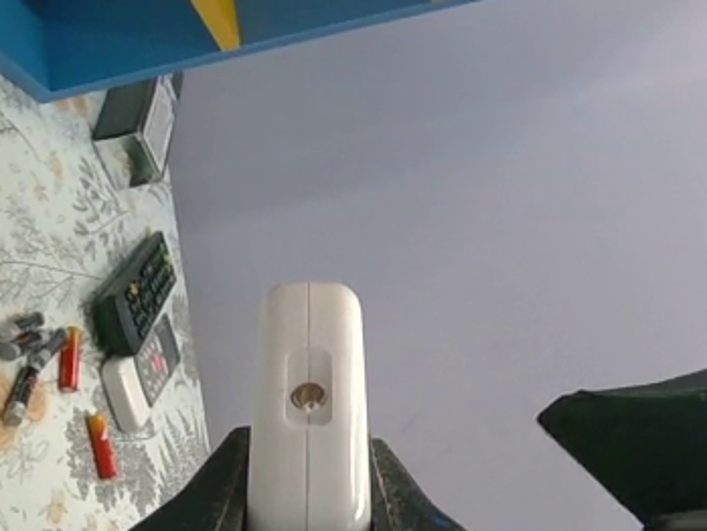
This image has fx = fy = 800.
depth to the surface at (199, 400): 75.2 centimetres.
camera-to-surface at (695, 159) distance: 80.5 centimetres.
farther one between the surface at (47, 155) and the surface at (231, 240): The surface at (231, 240).
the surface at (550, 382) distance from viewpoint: 78.1 centimetres.
